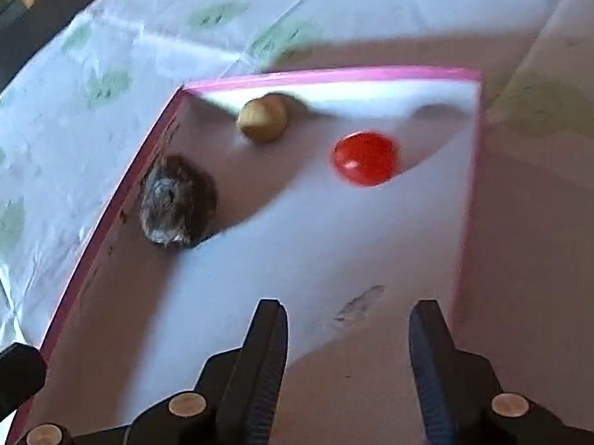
Is the tomato seen at (364, 156) under 60 millimetres wide? Answer in JSON.
Answer:
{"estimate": true}
To bring the tomato seen at (364, 156) to the small yellow fruit seen at (263, 121), is the motion to the right or to the left in the image? Answer in JSON.
Answer:
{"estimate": "left"}
